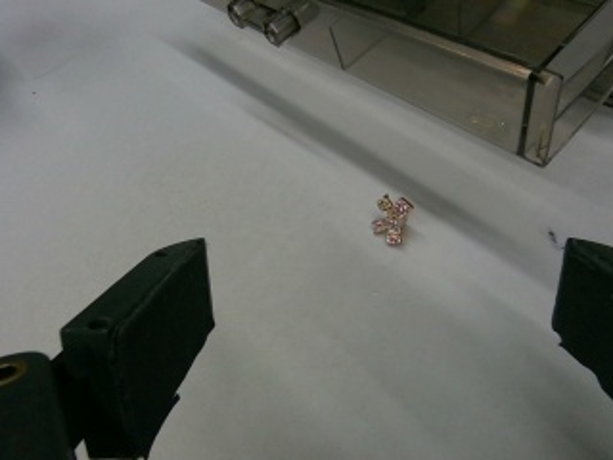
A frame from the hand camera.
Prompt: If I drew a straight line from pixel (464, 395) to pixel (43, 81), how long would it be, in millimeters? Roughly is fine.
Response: 319

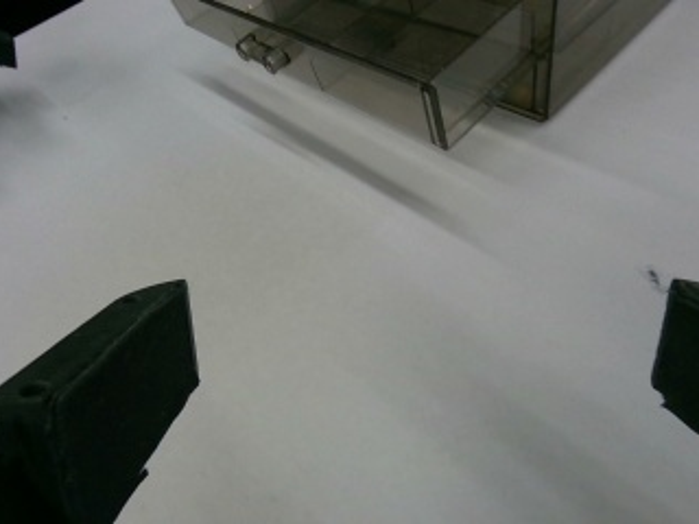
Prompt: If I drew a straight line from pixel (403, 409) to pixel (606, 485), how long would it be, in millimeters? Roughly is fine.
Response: 65

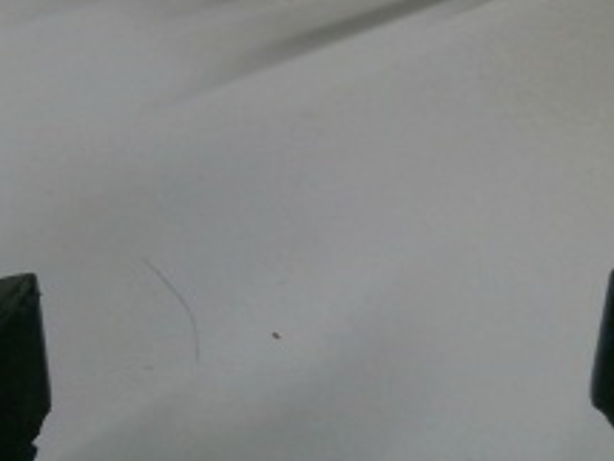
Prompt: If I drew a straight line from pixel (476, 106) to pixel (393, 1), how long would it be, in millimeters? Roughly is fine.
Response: 63

